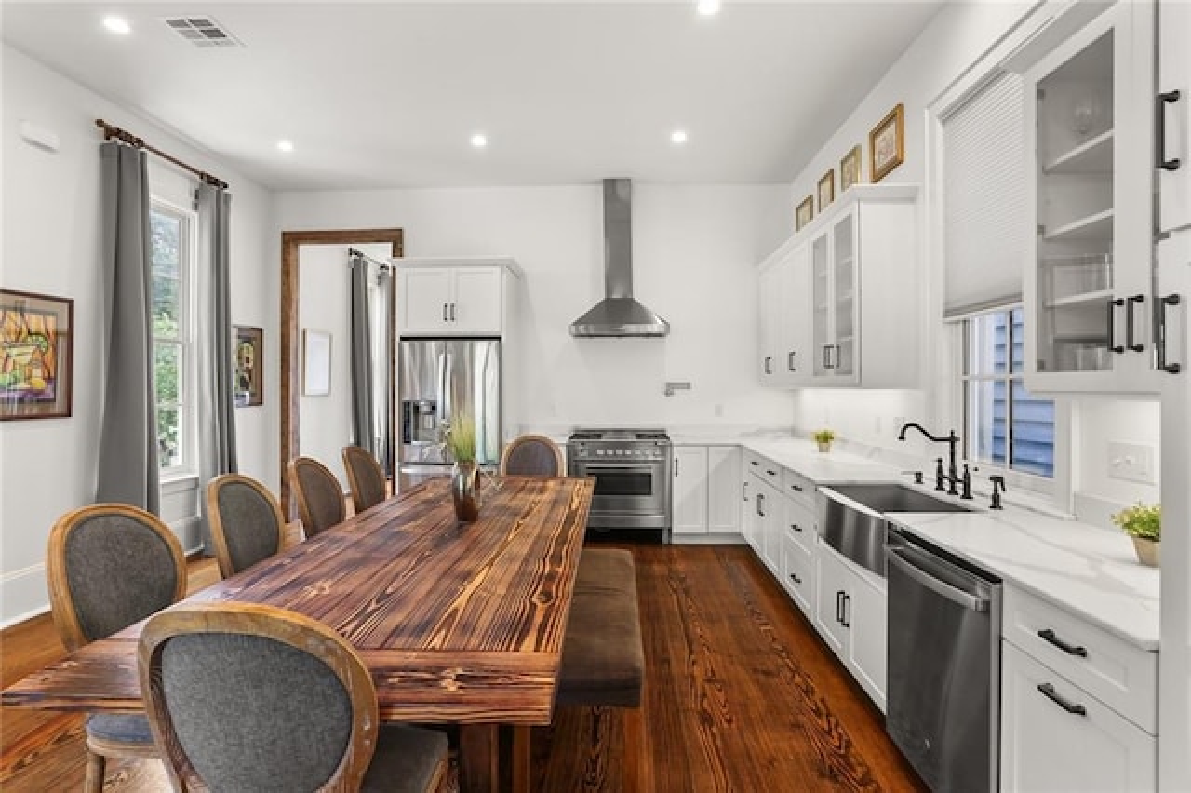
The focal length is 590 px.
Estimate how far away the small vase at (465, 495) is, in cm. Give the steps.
Endpoints: (465, 461), (465, 523)
True size ≈ 23.0 cm
Apparent size = 523 - 461 = 62 px
Distance from the camera = focal length * true size / apparent size = 590 * 23.0 / 62 = 218.9 cm
